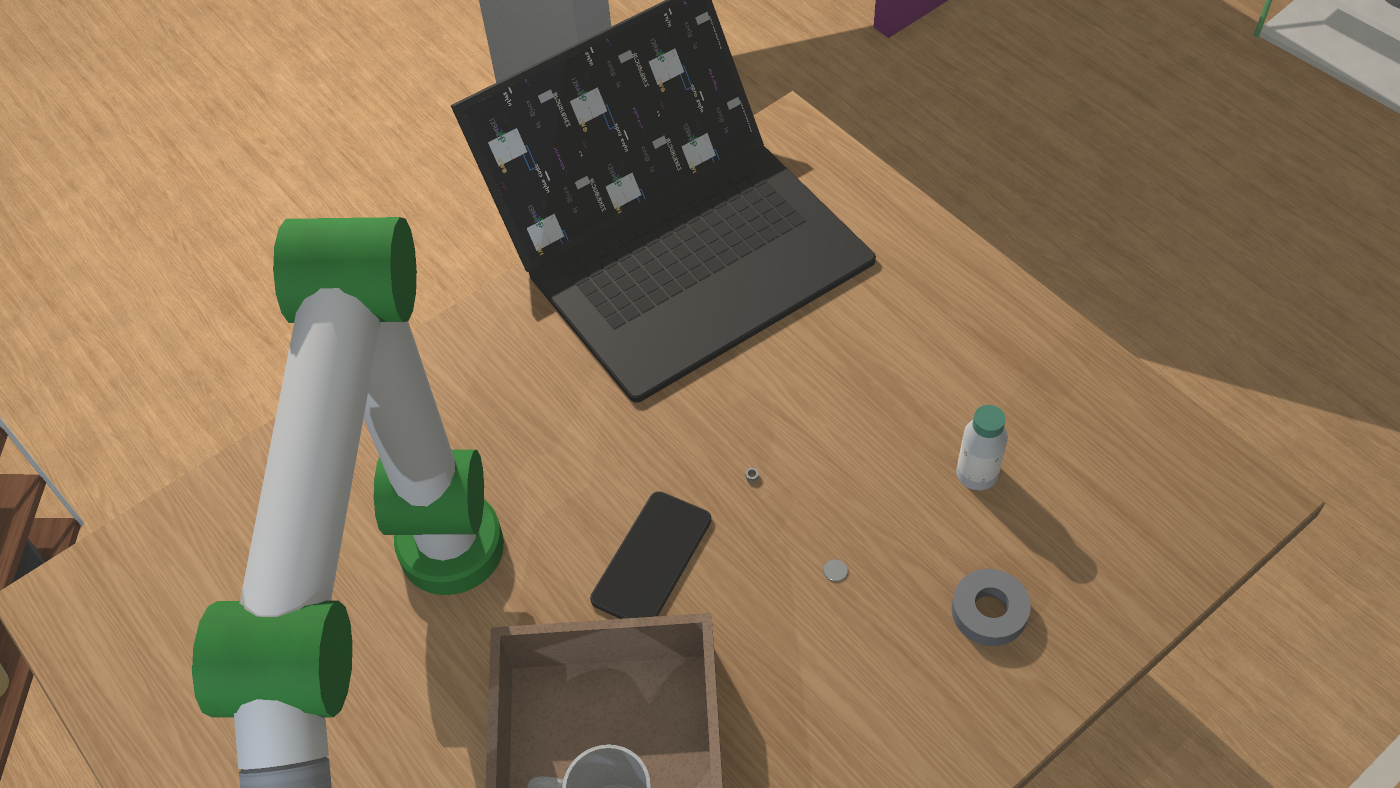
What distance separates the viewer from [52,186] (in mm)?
2791

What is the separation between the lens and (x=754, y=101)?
284.7cm

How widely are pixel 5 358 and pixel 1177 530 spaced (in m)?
2.074

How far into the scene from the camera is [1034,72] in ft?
9.391

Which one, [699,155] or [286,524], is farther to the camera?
[699,155]

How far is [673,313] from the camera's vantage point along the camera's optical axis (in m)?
1.566

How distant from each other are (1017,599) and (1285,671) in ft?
3.230

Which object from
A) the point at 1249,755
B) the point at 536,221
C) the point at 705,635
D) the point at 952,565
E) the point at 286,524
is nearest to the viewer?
the point at 286,524

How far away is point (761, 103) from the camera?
9.328ft

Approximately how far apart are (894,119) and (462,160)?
852mm

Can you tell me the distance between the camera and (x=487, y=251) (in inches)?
104.32

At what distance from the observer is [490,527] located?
1394 millimetres

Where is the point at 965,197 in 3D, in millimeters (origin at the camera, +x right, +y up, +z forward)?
(499, 370, 2678)

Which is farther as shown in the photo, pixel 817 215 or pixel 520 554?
pixel 817 215

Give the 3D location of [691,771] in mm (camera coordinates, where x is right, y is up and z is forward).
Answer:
(-8, -339, 1278)

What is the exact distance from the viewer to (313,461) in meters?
0.998

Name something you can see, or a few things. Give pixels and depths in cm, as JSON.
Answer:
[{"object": "laptop", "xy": [653, 197], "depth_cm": 165.8}, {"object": "phone", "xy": [651, 558], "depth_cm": 139.7}]

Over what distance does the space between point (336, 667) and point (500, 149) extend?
734mm
